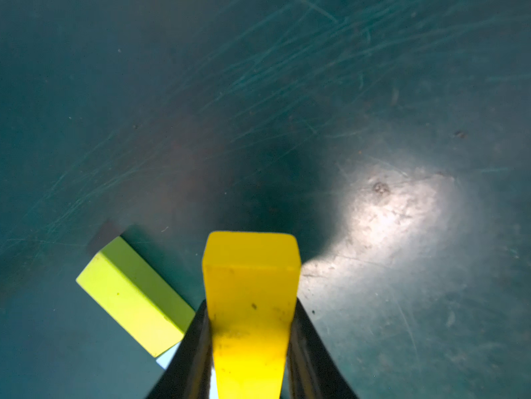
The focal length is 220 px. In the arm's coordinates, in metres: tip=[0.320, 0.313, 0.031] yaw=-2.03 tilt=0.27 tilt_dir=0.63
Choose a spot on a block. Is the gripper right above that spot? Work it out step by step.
Block: at (117, 279)
Spot straight below the gripper: (245, 318)
Error right in the picture ≈ -0.068 m
Error up in the picture ≈ 0.002 m
Picture right, in the arm's axes = (cos(yaw), sin(yaw)) = (cos(-2.03), sin(-2.03)) = (-0.443, -0.896)
Picture up, in the arm's axes = (-sin(yaw), cos(yaw)) = (0.896, -0.443)
Move = error right · picture right + error up · picture up = -0.068 · (-0.443, -0.896) + 0.002 · (0.896, -0.443) = (0.032, 0.060) m
Goal = tip + move = (0.320, 0.313) + (0.032, 0.060) = (0.352, 0.373) m
Length of the move = √(0.032² + 0.060²) = 0.068 m
Lined up (within 0.02 m)? 0.068 ≥ 0.02, so no
